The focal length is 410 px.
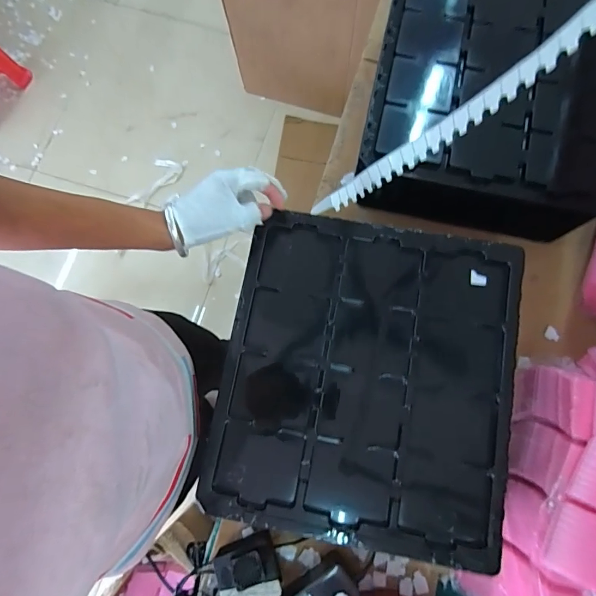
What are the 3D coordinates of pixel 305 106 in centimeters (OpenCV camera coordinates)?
(3.0, -71.8, 151.4)

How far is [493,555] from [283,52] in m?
1.42

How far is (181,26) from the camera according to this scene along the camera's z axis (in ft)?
5.34

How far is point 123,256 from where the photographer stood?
145.9cm

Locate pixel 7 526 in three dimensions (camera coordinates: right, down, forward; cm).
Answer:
(-14.3, 11.2, 20.4)

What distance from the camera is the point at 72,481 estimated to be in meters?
0.23

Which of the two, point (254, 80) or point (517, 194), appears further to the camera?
point (254, 80)

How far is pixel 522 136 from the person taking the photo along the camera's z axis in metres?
0.57

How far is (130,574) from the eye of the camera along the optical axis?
996mm

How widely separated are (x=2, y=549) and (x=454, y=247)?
49.6cm

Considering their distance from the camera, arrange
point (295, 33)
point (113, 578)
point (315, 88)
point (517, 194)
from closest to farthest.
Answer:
point (517, 194)
point (113, 578)
point (295, 33)
point (315, 88)

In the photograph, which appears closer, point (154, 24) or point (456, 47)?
point (456, 47)

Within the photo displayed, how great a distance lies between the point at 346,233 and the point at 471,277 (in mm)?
165

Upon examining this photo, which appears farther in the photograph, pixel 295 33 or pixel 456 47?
pixel 295 33

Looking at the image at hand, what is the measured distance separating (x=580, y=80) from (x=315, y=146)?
99.3cm

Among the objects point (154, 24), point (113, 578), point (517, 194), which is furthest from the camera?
point (154, 24)

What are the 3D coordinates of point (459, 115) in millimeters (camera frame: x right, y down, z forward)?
(177, -199, 438)

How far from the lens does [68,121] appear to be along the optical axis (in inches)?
60.51

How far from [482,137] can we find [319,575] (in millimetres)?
650

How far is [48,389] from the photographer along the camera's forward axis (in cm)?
23.4

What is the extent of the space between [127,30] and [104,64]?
7.85 inches

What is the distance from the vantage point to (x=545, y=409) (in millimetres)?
528

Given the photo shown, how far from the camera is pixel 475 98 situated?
0.42m
